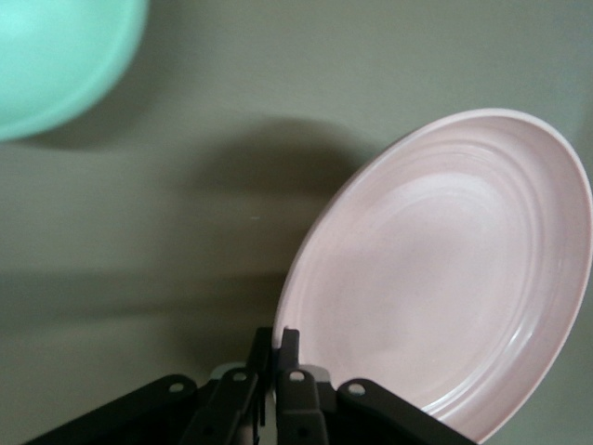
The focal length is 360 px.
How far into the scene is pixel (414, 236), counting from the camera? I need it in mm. Around 184 mm.
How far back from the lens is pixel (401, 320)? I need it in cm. Its depth is about 19.9 cm.
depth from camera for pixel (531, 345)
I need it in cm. Pixel (531, 345) sits about 21.9 cm away.
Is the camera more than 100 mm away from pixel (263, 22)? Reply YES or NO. YES.
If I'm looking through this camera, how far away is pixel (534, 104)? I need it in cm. It's 30.4 cm away.
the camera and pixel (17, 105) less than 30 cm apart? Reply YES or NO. YES.
